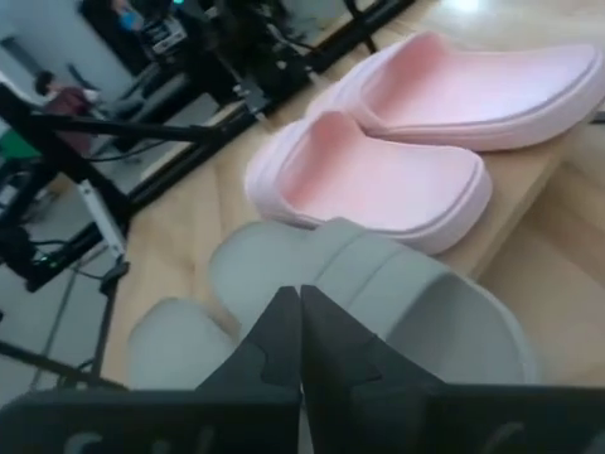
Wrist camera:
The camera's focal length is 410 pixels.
(1) what depth is the spot at (100, 233) at
Use inches.
Solution: 30.2 inches
(2) depth from camera for the spot at (395, 217)
Use inches.
Solution: 10.6 inches
(3) What is the distance between the camera and the spot at (359, 254) in inches?
Solution: 8.8 inches
(4) I want the depth gap: how far behind the spot at (430, 172) is the spot at (390, 53) in inches?
Solution: 3.0 inches
(5) How far back from the lens is the spot at (426, 244) in inches?
Solution: 9.9 inches
